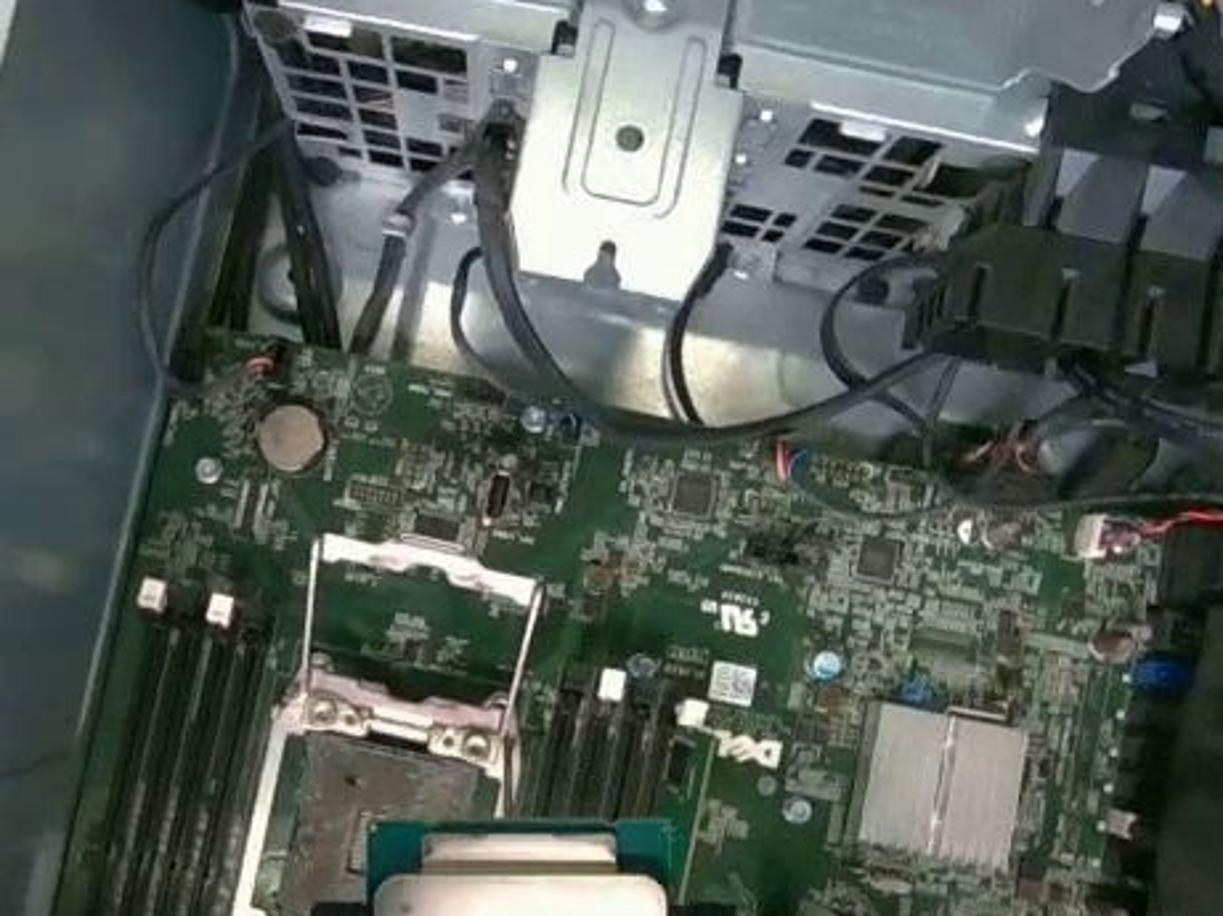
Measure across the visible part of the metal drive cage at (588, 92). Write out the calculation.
True size ≈ 19.7 cm
Edges: (279, 92), (1049, 92)
Size in pixels = 1049 − 279 = 770 px
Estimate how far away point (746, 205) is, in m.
0.31
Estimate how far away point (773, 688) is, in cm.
31.5
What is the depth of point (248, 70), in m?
0.33
